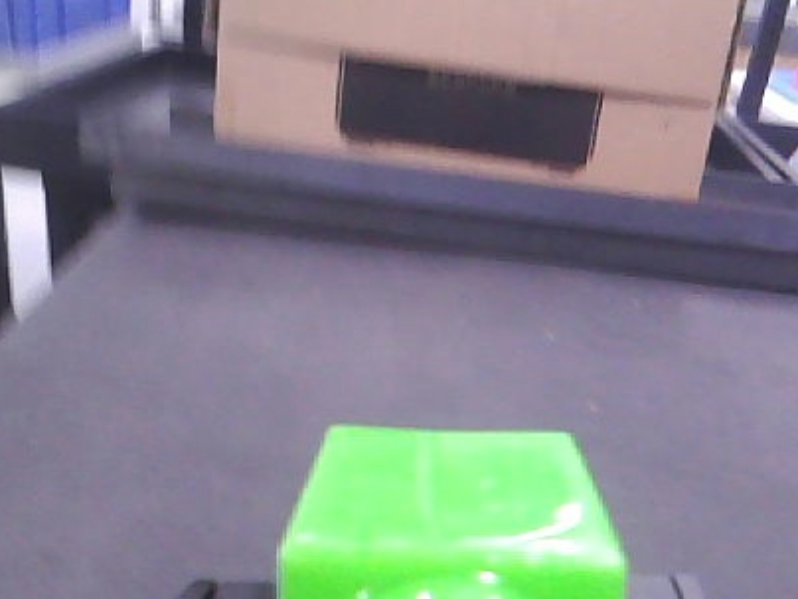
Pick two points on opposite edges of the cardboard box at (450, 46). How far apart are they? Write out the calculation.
True span ≈ 45.3 cm
Opposite edges: (219, 23), (726, 75)
Apparent span = sqrt((726 - 219)^2 + (75 - 23)^2) = 510 px
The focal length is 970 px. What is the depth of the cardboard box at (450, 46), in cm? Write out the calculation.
Depth = focal length * true span / apparent span = 970 * 45.3 / 510 = 86.2 cm
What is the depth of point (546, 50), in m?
0.865
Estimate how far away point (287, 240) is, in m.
0.902
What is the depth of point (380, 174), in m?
0.883
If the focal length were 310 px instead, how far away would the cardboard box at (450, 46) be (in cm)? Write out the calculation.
Depth = focal length * true span / apparent span = 310 * 45.3 / 510 = 27.5 cm
